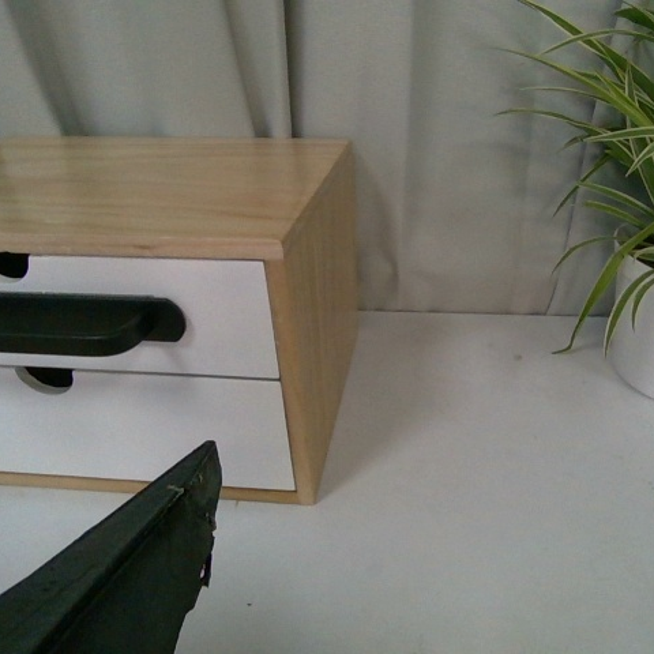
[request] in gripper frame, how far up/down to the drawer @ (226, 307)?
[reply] 7.1cm down
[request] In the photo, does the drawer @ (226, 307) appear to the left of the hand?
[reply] yep
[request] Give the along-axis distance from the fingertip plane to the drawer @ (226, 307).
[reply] around 19.7cm
